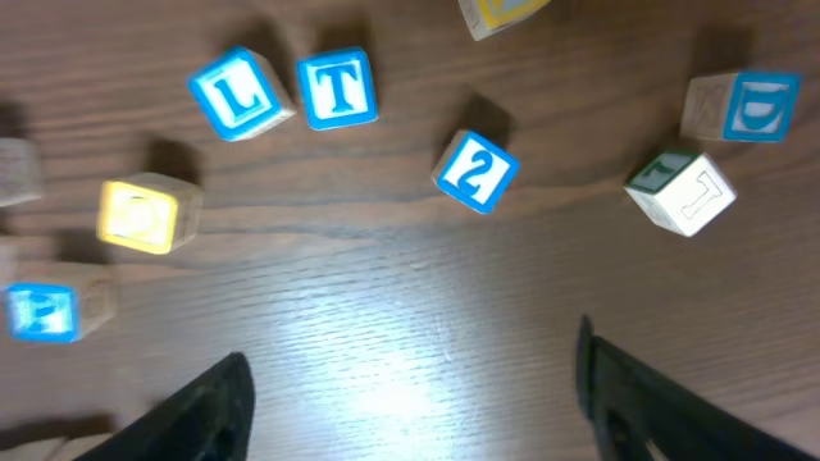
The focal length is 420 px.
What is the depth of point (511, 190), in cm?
22.8
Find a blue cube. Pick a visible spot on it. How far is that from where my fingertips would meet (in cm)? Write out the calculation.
Where the fingertips would meet: pixel (404, 381), depth ≈ 9.5 cm
Blue cube: pixel (335, 72), depth ≈ 17.8 cm
Forward = object depth - fingertip depth = 17.8 - 9.5 = 8.3 cm
Right of the fingertips ≈ -3.0 cm
Down from the fingertips ≈ -10.2 cm
Distance = √(forward² + right² + down²) = √(8.3² + (-3.0)² + (-10.2)²) = 13.5 cm
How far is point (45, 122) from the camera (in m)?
0.205
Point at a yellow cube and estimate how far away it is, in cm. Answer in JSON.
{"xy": [151, 202], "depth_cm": 18.8}
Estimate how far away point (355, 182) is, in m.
0.222
